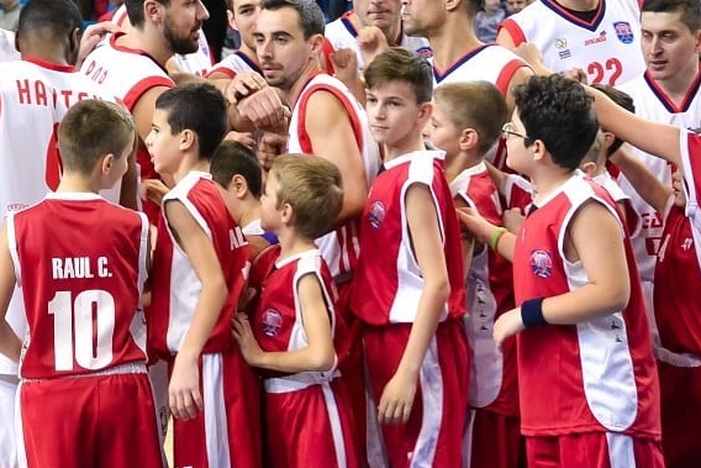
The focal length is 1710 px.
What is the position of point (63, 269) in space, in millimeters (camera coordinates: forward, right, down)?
(5268, -885, 110)

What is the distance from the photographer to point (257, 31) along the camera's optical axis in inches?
237

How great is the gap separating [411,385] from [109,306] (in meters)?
0.98

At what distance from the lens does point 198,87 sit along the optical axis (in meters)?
5.58

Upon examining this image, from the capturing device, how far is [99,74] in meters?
6.19

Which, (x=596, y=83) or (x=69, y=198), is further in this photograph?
(x=596, y=83)

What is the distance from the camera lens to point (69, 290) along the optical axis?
17.3 feet

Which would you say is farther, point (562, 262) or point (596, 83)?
point (596, 83)

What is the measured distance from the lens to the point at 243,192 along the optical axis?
229 inches

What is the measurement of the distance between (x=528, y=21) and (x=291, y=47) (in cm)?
132

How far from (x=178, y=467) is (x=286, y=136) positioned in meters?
1.27

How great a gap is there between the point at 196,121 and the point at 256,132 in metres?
0.76

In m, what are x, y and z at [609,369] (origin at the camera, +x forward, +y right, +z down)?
(5.31, 0.80, 0.42)

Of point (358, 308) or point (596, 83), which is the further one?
point (596, 83)

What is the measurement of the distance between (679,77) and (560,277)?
1.44m

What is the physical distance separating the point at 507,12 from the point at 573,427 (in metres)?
11.8

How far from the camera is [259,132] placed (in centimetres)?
631

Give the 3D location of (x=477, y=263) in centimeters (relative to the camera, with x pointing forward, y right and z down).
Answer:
(613, 45, 11)

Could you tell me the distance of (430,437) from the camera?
5.57m

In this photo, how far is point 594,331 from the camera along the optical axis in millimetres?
5333

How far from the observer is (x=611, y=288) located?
5218 millimetres
